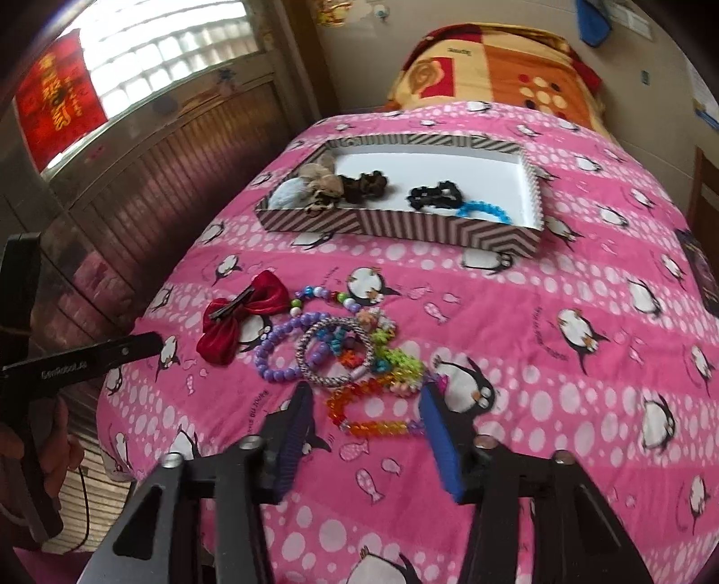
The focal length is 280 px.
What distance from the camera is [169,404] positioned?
8.50 inches

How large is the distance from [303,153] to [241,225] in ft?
0.70

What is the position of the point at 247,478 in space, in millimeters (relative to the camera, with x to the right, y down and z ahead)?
(-31, 43, 61)

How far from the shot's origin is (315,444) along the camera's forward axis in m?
0.17

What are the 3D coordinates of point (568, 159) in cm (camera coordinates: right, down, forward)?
(34.1, -26.2, 30.5)

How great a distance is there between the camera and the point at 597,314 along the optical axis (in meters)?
0.18

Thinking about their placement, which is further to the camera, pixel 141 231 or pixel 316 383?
pixel 141 231

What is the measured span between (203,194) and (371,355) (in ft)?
1.79

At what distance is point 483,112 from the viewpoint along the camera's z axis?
391 millimetres

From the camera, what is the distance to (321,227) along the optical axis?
299 mm

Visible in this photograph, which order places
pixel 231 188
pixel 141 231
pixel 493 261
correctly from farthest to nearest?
pixel 231 188, pixel 141 231, pixel 493 261

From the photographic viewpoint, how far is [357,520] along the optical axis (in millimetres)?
139

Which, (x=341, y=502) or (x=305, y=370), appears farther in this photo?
(x=305, y=370)

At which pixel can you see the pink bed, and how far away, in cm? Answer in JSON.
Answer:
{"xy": [562, 279], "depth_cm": 20.7}

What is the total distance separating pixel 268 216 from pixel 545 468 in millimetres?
346

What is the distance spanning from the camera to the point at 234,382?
0.22 m

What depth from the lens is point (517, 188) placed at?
0.29 meters

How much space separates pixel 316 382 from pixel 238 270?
189mm
